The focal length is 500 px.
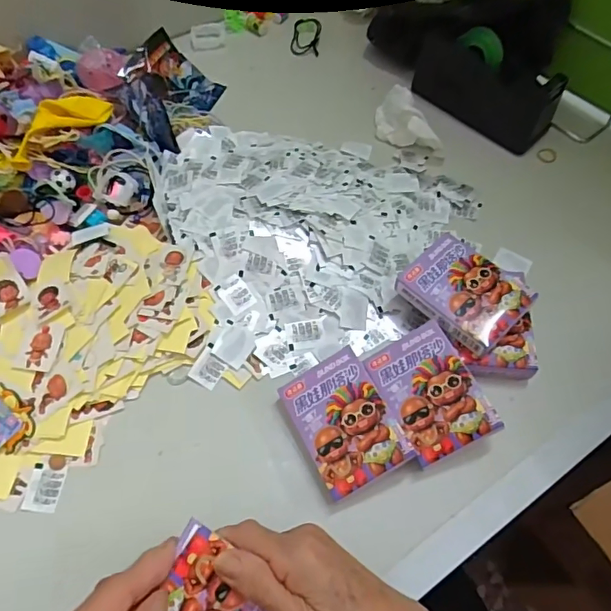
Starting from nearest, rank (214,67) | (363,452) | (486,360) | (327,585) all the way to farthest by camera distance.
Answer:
(327,585)
(363,452)
(486,360)
(214,67)

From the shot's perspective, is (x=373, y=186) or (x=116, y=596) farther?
(x=373, y=186)

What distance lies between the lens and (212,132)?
1.648 feet

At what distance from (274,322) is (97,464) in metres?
0.172

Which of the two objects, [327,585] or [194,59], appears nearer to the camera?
[327,585]

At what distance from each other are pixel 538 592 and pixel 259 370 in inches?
31.11

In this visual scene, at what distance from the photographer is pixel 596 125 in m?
0.545

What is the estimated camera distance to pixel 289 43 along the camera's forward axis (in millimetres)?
606

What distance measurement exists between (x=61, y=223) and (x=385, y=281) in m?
0.304

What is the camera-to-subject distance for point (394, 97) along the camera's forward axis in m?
0.527

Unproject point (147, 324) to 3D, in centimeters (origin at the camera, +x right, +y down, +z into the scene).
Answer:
(-12.8, 1.5, 40.0)

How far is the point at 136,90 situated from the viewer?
1.604 feet

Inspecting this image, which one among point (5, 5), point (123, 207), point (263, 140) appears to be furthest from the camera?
point (5, 5)

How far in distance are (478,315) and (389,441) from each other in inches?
4.79

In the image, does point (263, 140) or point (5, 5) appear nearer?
point (263, 140)

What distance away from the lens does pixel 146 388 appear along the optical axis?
1.290ft

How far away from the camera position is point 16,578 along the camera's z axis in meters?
0.331

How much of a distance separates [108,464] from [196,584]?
13.0 cm

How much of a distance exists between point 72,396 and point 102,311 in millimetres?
70

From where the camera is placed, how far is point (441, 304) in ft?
1.281

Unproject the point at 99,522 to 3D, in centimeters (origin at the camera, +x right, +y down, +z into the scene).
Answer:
(-14.7, 15.5, 35.4)

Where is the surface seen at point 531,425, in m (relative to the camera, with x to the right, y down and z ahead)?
(0.182, 0.097, 0.400)

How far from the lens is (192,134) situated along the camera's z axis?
1.633 ft
